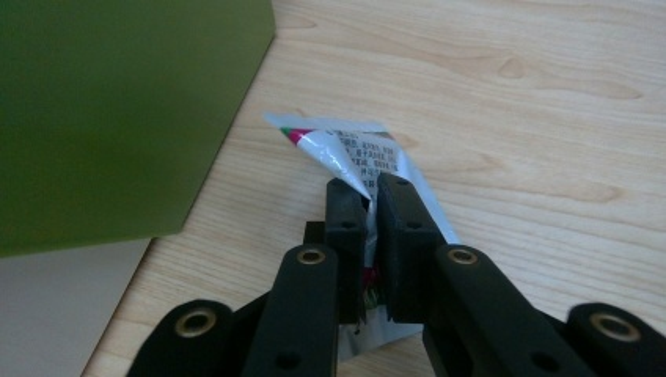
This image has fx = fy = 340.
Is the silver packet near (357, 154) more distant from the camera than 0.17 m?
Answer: Nope.
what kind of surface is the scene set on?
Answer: It's a light surface with a wood-grain look.
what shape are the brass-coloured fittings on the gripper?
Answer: They're round, like rings with a hole in the middle.
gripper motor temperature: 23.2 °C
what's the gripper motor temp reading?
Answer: 23.2 °C
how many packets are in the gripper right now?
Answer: There is one packet in the gripper.
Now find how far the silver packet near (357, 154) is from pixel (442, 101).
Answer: Roughly 0.073 m.
